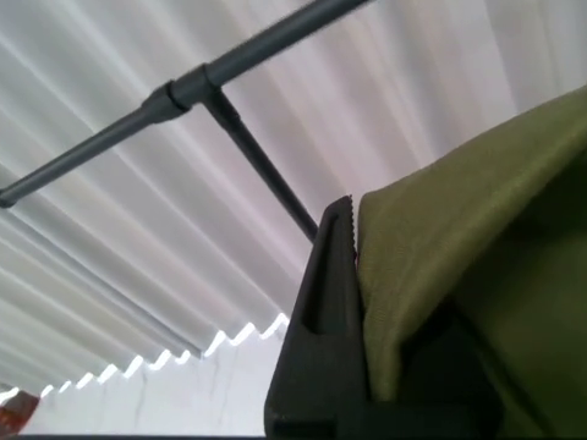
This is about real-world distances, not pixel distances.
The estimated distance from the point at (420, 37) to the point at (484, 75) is 0.196 meters.
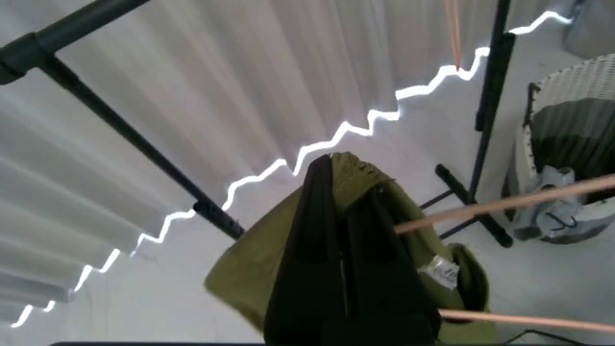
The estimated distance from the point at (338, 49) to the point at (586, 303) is 1.196 meters.
